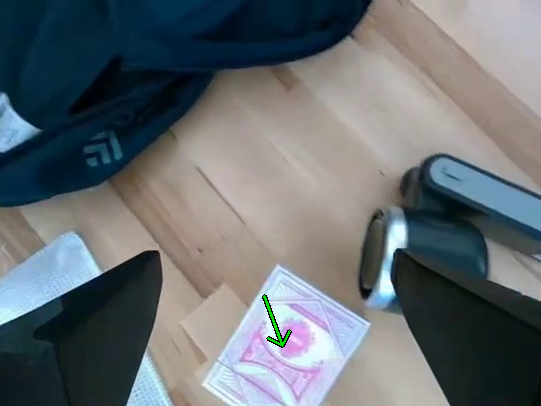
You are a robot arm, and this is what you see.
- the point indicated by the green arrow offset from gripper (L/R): 1 centimetre right
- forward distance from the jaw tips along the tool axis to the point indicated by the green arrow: 8 centimetres
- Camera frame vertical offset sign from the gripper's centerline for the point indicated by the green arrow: down
